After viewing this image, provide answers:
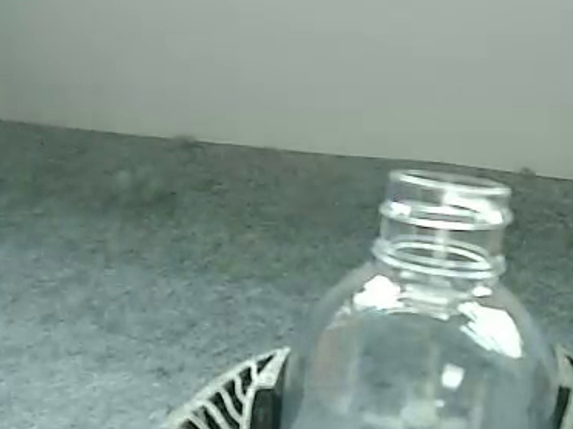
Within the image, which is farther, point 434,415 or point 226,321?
point 226,321

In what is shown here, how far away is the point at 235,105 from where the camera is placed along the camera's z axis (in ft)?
1.679

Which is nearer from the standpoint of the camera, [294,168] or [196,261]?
[196,261]

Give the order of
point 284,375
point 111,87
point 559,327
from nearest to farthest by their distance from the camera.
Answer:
point 284,375, point 559,327, point 111,87

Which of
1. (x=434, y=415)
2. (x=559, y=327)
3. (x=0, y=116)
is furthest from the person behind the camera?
(x=0, y=116)

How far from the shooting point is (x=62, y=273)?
39.2cm

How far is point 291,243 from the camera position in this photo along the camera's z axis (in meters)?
0.402

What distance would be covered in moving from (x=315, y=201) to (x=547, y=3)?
0.604ft

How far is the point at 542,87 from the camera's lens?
1.397 ft

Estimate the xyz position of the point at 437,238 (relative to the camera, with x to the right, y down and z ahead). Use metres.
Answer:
(0.025, 0.004, 0.113)

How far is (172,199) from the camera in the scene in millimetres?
457

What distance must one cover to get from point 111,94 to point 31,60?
66 millimetres

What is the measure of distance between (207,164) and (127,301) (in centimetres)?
15.6

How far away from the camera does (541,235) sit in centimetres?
38.9

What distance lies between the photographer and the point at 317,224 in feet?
1.369

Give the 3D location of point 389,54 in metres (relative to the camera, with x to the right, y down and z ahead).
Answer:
(0.067, -0.104, 0.452)

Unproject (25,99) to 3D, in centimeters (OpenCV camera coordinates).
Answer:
(-19.9, -8.8, 57.4)

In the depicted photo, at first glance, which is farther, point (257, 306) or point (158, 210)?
point (158, 210)

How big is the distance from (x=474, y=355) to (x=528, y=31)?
35.5 centimetres

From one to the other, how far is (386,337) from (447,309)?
0.035 ft

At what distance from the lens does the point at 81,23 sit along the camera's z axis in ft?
1.715

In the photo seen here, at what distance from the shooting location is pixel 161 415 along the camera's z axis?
293 mm

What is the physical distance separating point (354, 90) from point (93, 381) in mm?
257
